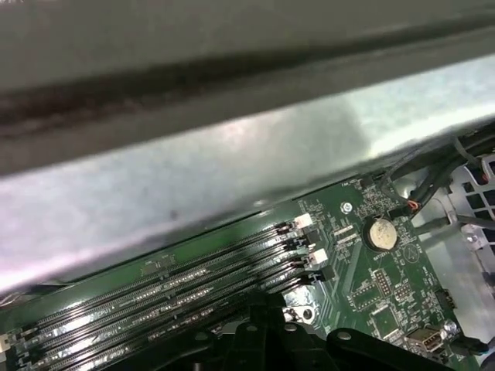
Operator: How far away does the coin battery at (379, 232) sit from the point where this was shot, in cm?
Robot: Roughly 19.4 cm from the viewpoint.
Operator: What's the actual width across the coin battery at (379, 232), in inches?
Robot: Probably around 0.9 in.
